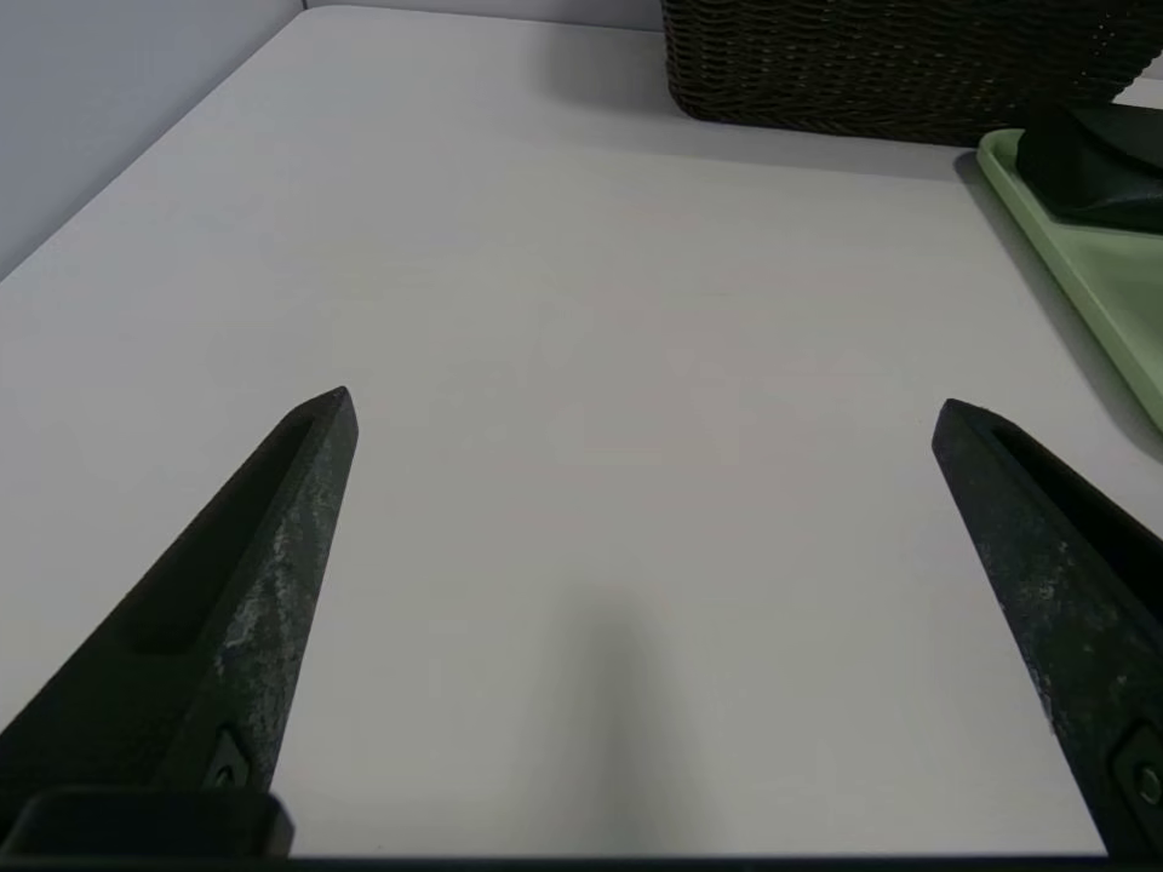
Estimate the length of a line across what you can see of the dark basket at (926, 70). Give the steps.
Physical span ~ 23.9 cm
Opposite edges: (669, 72), (1139, 72)
Span in pixels = 1139 - 669 = 470 px
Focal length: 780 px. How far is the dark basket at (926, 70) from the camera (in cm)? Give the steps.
Depth = focal length * physical span / span in pixels = 780 * 23.9 / 470 = 39.7 cm
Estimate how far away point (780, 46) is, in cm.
40.1
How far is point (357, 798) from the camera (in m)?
0.168
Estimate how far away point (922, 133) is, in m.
0.438
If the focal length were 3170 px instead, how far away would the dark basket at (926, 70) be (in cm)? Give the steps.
Depth = focal length * physical span / span in pixels = 3170 * 23.9 / 470 = 161.2 cm
